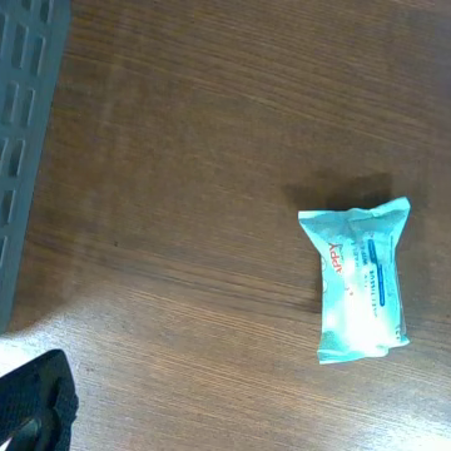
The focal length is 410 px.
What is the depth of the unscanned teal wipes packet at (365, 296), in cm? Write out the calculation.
Real size ≈ 11.9 cm
Edge pixels: (353, 208), (374, 355)
Size in the image = √((374 − 353)² + (355 − 208)²) = 148 px
Distance from the camera = focal length × real size ÷ size in the image = 410 × 11.9 ÷ 148 = 33.0 cm
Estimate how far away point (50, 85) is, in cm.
32.8
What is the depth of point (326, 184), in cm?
33.9
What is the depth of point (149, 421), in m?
0.367
